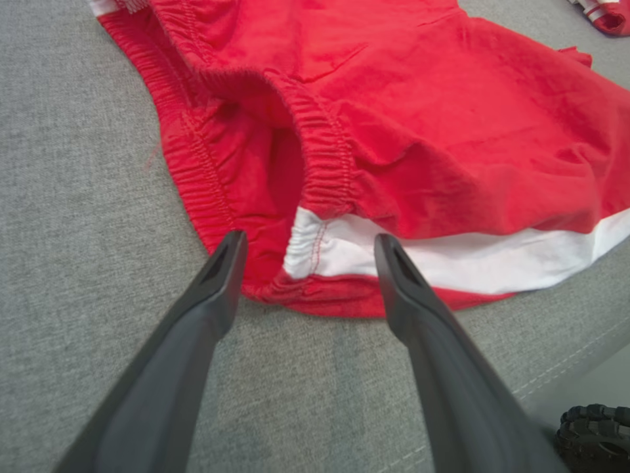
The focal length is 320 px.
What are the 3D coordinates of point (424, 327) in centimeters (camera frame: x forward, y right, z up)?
(7.7, 2.6, -2.1)

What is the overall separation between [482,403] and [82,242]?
0.447 ft

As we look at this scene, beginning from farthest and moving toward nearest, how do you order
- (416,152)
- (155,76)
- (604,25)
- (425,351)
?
(604,25) > (155,76) > (416,152) > (425,351)

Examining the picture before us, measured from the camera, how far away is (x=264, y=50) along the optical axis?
153 millimetres

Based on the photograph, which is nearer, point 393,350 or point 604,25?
point 393,350

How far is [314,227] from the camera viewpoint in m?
0.102

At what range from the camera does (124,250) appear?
12.0 centimetres

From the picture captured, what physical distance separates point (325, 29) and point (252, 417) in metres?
0.214

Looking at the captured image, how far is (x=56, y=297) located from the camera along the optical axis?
10.9 centimetres

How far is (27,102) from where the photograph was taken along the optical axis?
13.3 centimetres

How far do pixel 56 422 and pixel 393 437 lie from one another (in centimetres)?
12.1

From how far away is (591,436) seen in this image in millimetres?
381

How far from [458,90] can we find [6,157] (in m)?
0.239

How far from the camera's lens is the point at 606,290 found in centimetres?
18.8

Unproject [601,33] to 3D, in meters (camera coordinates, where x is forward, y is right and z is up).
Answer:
(0.315, 0.297, 0.209)

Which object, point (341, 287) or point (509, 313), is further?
point (509, 313)

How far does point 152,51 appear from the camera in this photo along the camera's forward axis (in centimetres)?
15.5

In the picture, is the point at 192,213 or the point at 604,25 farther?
the point at 604,25

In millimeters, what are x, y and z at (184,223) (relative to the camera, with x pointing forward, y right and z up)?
(130, -54, 6)

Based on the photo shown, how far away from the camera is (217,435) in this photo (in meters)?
0.111

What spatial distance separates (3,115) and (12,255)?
6.9cm

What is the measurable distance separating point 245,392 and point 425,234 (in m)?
0.093

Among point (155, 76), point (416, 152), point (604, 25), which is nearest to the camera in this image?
point (416, 152)
